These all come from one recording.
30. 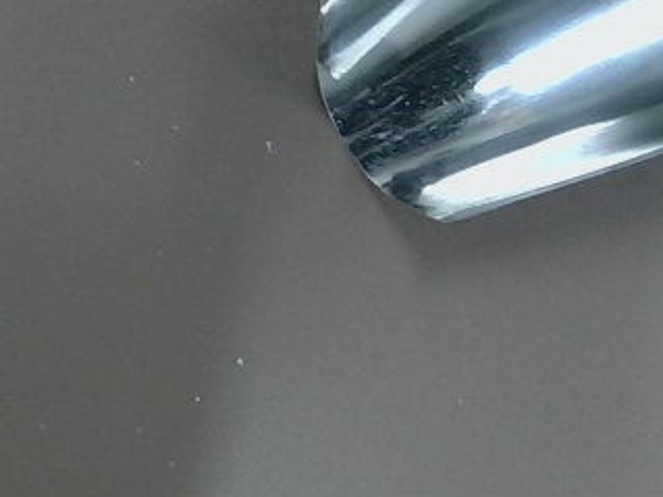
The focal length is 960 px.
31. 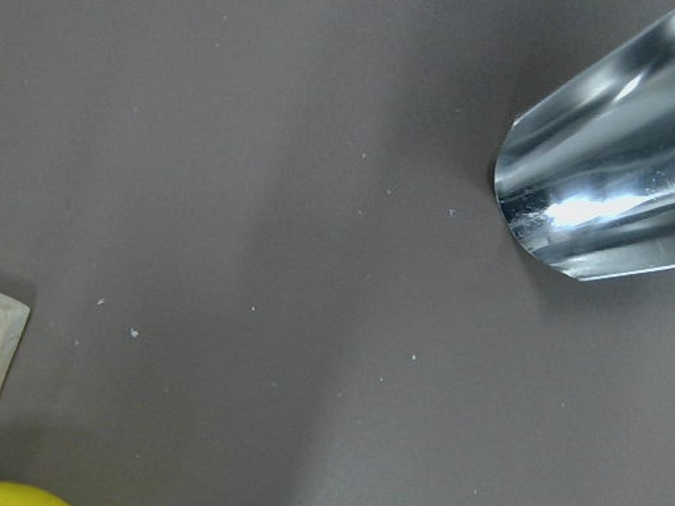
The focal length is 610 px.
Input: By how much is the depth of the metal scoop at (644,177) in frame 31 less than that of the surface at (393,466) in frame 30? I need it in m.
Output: 0.044
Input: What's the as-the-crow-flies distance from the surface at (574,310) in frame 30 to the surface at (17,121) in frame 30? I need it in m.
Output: 0.170
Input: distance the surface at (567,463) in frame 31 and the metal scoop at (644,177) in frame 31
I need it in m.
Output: 0.123
